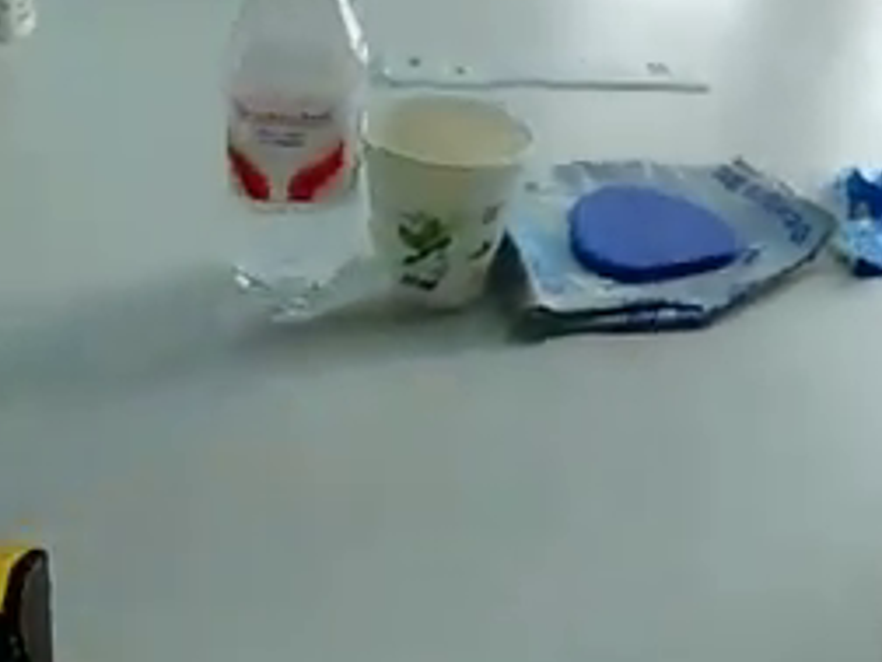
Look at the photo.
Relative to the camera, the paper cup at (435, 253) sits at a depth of 32 centimeters.
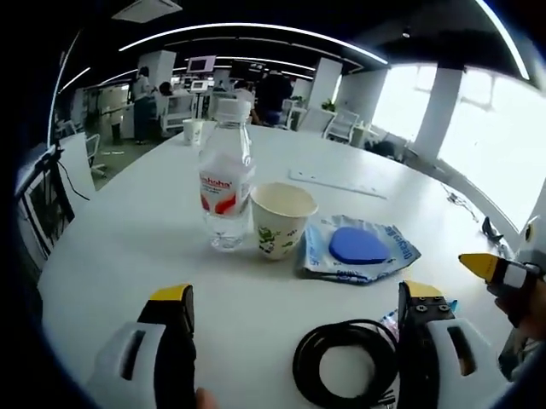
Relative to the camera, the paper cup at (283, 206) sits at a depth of 23 centimeters.
